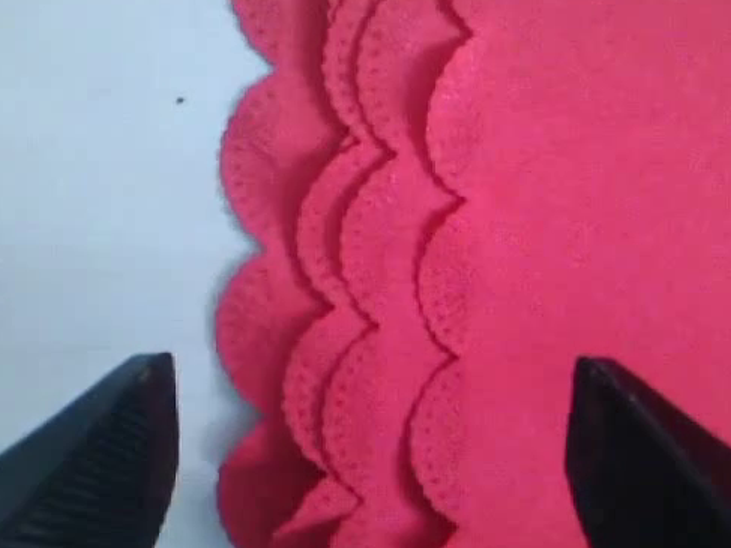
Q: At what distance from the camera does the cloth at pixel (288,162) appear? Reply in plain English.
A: The cloth at pixel (288,162) sits 15.5 cm from the camera.
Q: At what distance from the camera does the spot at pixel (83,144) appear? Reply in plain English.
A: The spot at pixel (83,144) sits 14.5 cm from the camera.
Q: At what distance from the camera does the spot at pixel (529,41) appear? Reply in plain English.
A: The spot at pixel (529,41) sits 16.0 cm from the camera.
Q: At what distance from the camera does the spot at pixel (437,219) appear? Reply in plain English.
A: The spot at pixel (437,219) sits 16.5 cm from the camera.
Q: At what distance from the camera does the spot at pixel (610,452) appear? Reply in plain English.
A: The spot at pixel (610,452) sits 10.4 cm from the camera.
